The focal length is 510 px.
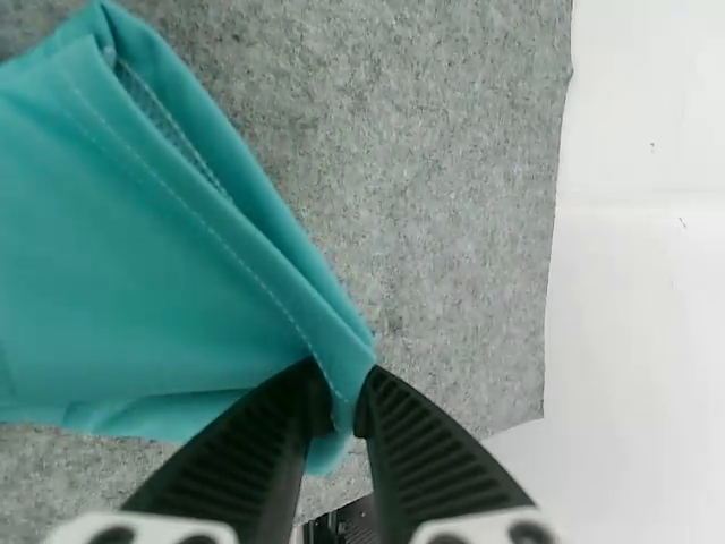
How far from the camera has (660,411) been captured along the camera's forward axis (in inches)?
16.05

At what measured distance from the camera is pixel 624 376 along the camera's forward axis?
0.423 m

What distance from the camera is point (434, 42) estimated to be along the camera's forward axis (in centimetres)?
30.3

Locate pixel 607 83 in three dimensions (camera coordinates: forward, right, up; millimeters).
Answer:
(413, 187, 152)

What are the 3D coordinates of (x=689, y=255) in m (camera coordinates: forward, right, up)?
(0.386, 0.236, 0.013)

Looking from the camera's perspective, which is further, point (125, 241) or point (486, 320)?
point (486, 320)

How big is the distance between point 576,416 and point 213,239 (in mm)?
412

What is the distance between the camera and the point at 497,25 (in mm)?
346

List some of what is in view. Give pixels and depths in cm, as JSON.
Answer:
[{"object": "fabric", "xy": [171, 251], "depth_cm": 13.1}]

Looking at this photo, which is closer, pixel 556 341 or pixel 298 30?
pixel 298 30

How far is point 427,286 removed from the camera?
327mm

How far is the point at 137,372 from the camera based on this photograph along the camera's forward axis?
0.138m

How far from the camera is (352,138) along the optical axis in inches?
10.49

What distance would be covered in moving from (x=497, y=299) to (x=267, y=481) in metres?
0.322

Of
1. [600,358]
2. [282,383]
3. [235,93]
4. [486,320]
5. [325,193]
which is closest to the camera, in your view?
[282,383]

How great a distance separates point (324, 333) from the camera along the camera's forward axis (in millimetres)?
126

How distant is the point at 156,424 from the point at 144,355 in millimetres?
23
